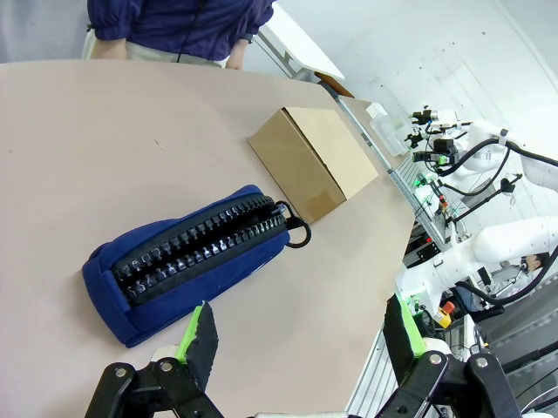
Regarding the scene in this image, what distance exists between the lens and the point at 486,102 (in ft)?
8.537

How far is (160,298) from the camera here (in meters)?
0.208

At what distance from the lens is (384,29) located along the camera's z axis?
2819 millimetres

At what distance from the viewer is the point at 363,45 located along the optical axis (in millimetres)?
2993

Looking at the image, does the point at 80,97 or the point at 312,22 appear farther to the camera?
the point at 312,22

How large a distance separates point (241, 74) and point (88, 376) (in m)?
0.646

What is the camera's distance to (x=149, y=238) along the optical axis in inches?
8.14

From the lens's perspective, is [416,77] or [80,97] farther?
[416,77]

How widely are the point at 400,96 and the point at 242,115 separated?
2983mm

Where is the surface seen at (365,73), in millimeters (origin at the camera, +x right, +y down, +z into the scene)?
(934, -1514, 3097)

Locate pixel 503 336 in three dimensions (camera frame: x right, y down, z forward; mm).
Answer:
(2381, 1302, 2576)

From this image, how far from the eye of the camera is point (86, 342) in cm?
20.8

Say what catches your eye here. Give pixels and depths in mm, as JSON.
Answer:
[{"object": "navy pouch", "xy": [189, 261], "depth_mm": 222}]

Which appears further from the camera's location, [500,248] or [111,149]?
[500,248]

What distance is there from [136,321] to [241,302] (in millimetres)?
160

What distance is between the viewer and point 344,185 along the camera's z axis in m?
0.482

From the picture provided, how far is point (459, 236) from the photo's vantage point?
2.022 meters

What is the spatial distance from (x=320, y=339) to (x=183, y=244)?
10.48 inches
